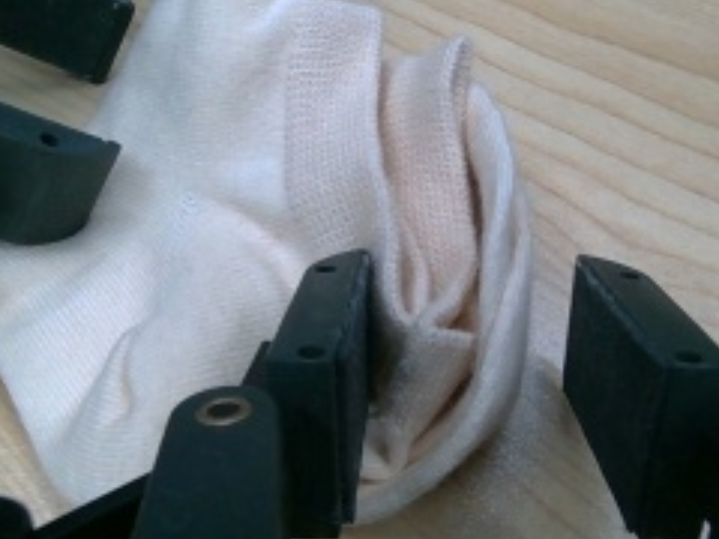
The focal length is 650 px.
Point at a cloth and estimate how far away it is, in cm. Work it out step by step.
Pixel: (310, 148)
Edges: (70, 497), (470, 47)
Apparent size = √((470 - 70)² + (497 - 47)²) = 602 px
Actual size ≈ 9.0 cm
Distance from the camera = focal length · actual size / apparent size = 650 · 9.0 / 602 = 9.7 cm
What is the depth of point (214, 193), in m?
0.104
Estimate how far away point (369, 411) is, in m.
0.091
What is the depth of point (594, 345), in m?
0.087
